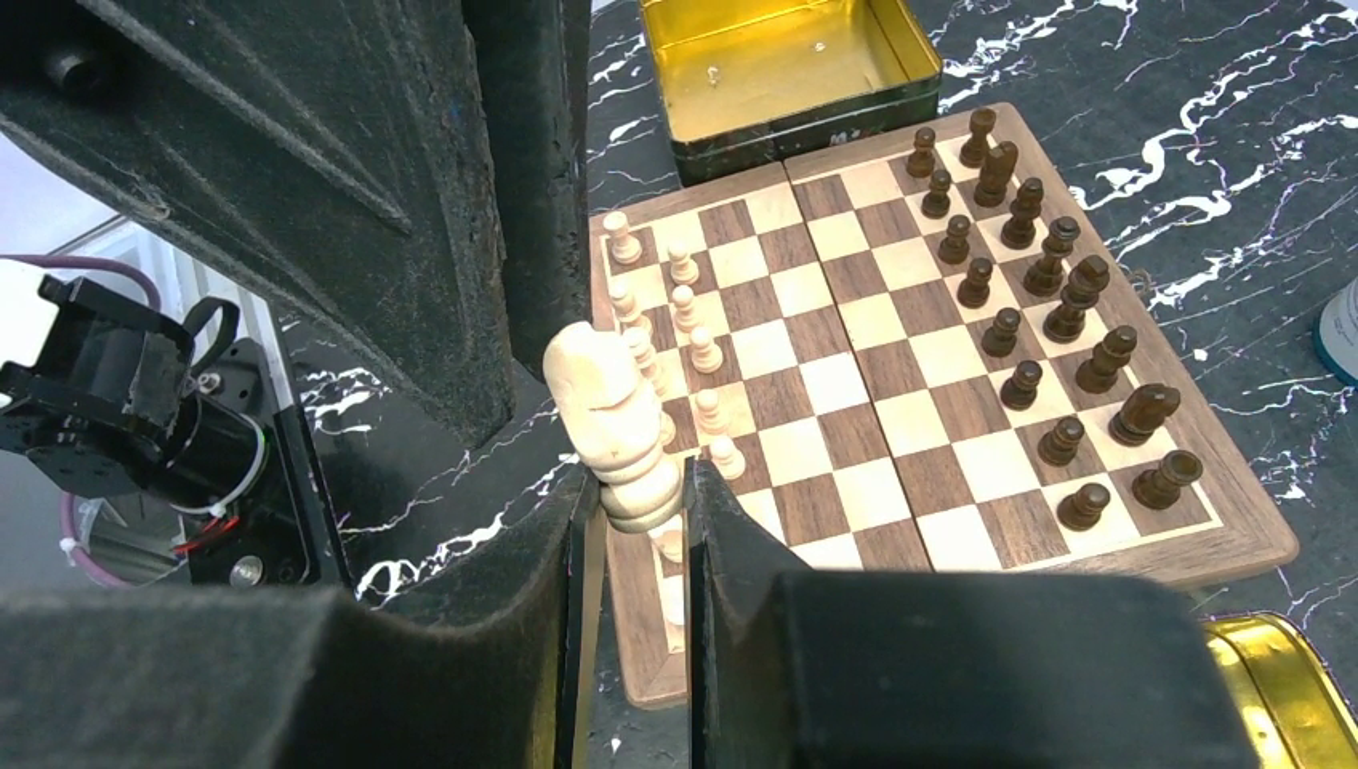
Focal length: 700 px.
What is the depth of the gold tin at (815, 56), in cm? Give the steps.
Real size ≈ 18.5 cm
Edges: (661, 93), (923, 32)
Size in pixels = √((923 − 661)² + (93 − 32)²) = 269 px
Distance = focal length × real size ÷ size in pixels = 700 × 18.5 ÷ 269 = 48.1 cm
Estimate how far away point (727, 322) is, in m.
0.385
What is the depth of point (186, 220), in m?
0.094
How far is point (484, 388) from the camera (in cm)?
10.7
